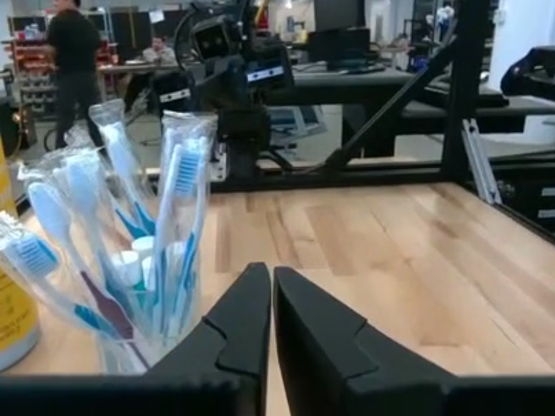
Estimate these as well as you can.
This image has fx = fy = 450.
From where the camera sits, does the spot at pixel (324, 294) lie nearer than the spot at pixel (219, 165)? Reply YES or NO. YES
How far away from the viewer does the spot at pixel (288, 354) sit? 8.6 cm
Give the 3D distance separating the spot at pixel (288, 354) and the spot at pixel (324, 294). 1.3 cm
